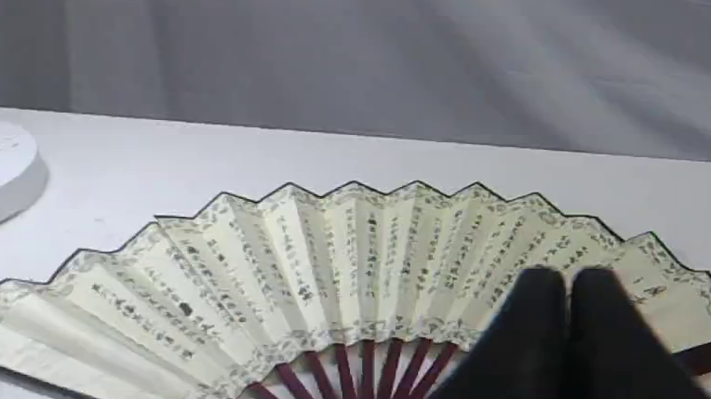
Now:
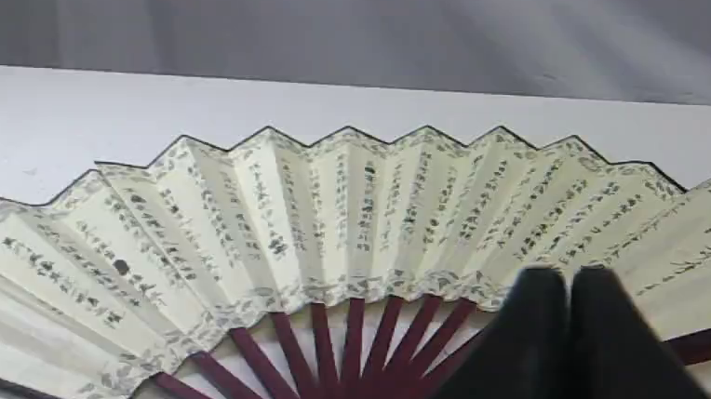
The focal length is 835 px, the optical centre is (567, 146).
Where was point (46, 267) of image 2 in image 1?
[129, 310]
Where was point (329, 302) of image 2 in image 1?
[348, 342]
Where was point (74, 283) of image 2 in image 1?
[153, 324]
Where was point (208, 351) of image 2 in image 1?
[261, 381]
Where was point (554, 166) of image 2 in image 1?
[519, 223]
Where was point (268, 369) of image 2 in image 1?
[306, 397]
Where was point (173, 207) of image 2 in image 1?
[219, 256]
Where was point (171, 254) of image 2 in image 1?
[225, 300]
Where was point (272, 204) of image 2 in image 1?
[298, 255]
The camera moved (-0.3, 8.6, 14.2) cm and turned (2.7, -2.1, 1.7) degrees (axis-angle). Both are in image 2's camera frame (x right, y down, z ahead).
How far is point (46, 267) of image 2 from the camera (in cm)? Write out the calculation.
Match in image 1: (129, 310)
Lens distortion: small
Corrected for the turn = (129, 310) rotated by (-2.7, 2.1, -1.7) degrees = (168, 360)
Parallax in x = 168 - 46 = 122 px
Pixels from centre = 168 - 567 = -399 px
Depth = (focal length * move right - pixels from centre * move ahead) / parallax = (835 * (-0.3) - (-399) * 14.2) / 122 = (-250.5 - (-5665.8)) / 122 = 5415.3 / 122 = 44.4 cm
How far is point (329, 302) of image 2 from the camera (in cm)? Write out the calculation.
Match in image 1: (348, 342)
Lens distortion: small
Corrected for the turn = (348, 342) rotated by (-2.7, 2.1, -1.7) degrees = (384, 388)
Parallax in y = 388 - 302 = 86 px
Pixels from centre = 388 - 146 = 242 px
Depth = (focal length * move down - pixels from centre * move ahead) / parallax = (835 * 8.6 - 242 * 14.2) / 86 = (7181 - 3436.4) / 86 = 3744.6 / 86 = 43.5 cm
